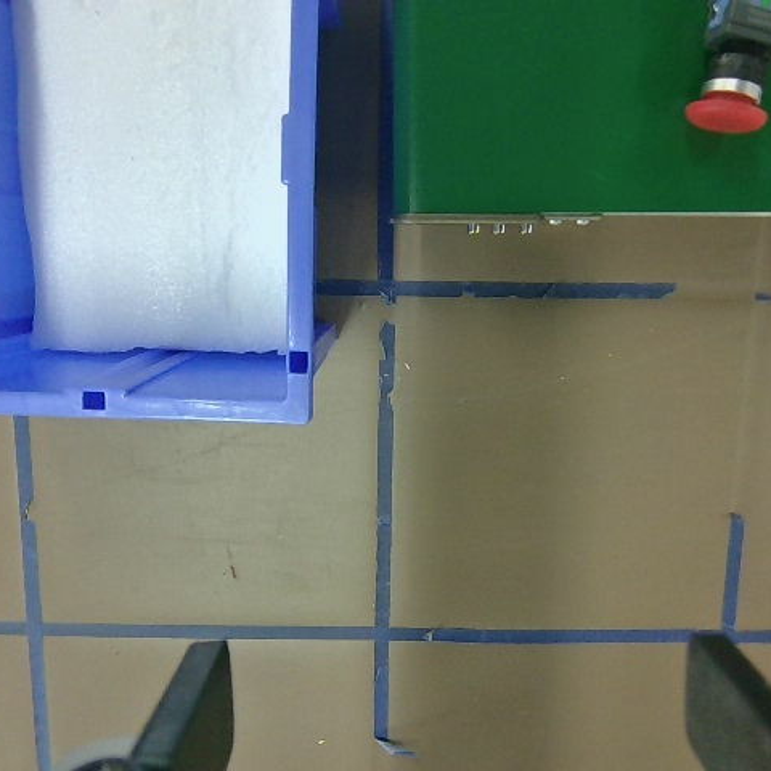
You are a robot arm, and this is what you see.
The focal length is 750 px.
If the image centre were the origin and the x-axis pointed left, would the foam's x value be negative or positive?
positive

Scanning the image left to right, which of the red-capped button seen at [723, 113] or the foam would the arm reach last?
the red-capped button

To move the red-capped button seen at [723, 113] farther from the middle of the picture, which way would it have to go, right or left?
right

